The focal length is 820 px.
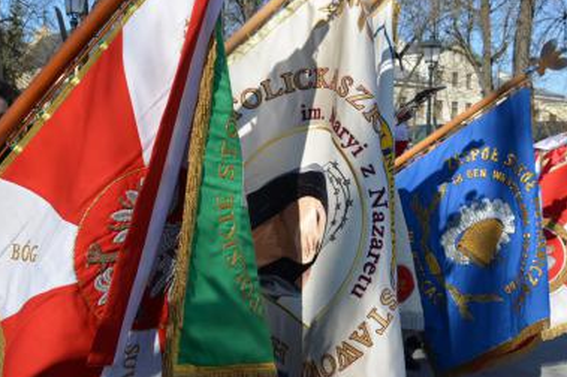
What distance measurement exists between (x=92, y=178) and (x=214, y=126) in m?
0.44

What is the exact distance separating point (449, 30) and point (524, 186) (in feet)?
93.8

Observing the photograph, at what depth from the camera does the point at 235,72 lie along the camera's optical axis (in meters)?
3.54

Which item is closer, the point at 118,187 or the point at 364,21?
the point at 118,187

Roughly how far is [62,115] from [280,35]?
119cm

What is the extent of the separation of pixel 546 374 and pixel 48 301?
5.14 metres

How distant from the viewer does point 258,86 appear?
3.53 metres

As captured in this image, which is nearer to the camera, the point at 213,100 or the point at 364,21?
the point at 213,100

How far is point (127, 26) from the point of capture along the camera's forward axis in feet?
8.87

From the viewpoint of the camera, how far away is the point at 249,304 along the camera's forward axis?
8.95ft

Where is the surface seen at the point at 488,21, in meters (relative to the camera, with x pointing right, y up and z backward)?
(6.79, 5.53, -27.09)

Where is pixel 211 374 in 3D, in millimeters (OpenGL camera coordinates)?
(-227, -587, -2624)

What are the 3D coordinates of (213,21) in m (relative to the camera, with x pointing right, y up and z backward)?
(-0.23, 0.54, -2.65)

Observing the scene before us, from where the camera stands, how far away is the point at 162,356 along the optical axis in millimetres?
2849

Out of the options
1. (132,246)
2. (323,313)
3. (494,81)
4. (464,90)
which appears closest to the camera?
(132,246)

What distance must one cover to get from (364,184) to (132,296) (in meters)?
1.43

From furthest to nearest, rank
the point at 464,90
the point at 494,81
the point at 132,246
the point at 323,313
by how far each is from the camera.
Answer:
the point at 464,90
the point at 494,81
the point at 323,313
the point at 132,246

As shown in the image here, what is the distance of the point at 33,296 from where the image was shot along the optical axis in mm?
2695

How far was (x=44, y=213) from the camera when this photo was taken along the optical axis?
271 centimetres

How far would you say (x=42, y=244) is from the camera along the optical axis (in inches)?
107

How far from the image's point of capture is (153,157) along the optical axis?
2.54 metres

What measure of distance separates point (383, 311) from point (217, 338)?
1.15 m

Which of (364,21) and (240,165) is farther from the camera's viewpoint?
(364,21)
